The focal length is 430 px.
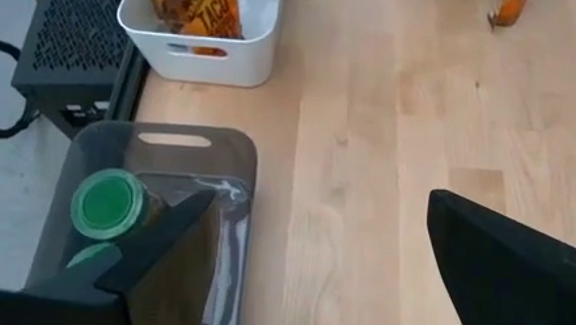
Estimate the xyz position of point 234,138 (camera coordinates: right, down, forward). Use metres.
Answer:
(-0.039, -0.018, 0.312)

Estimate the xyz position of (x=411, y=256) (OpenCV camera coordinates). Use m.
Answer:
(0.103, 0.077, 0.356)

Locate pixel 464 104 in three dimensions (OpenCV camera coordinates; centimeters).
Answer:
(17.2, -5.7, 41.3)

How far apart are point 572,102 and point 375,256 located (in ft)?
0.836

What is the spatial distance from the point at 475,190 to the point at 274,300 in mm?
200

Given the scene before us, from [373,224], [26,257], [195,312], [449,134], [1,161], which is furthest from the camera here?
[1,161]

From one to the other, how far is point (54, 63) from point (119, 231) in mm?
647

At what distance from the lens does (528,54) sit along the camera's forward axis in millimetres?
436

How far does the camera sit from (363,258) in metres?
0.356

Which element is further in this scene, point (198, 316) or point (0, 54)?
point (0, 54)

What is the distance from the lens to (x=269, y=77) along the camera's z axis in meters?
0.426

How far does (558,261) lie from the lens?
68 mm

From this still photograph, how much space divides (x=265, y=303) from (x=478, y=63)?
1.034ft

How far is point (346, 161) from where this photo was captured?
15.35 inches

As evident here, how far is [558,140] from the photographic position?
0.396 meters

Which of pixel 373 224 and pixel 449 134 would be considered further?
pixel 449 134

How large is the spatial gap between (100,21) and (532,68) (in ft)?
2.421

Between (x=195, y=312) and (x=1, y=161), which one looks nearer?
(x=195, y=312)

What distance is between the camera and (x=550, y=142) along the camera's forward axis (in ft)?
1.299

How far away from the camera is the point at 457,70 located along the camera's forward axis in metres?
0.428

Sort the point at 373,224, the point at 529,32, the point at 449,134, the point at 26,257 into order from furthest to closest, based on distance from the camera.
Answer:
the point at 26,257 → the point at 529,32 → the point at 449,134 → the point at 373,224

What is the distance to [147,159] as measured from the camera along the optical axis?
1.180 ft
